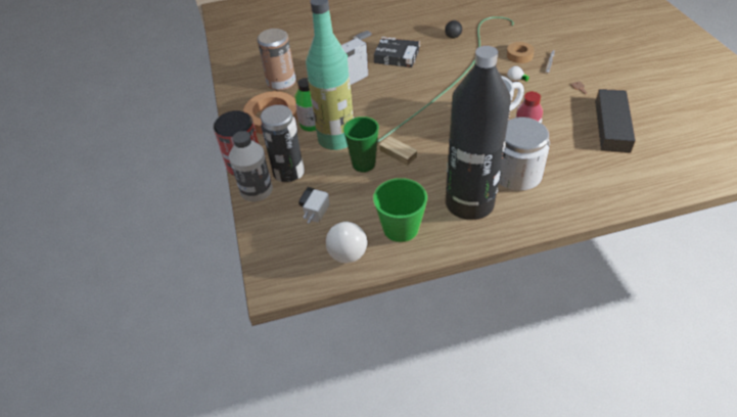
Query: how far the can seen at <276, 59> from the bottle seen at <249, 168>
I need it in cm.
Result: 33.1cm.
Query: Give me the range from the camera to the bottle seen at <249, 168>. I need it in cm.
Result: 101.4cm.
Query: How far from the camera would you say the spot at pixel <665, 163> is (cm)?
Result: 108.8cm.
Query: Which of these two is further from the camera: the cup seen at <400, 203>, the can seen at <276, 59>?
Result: The can.
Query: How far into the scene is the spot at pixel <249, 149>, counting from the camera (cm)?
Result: 100.6cm.
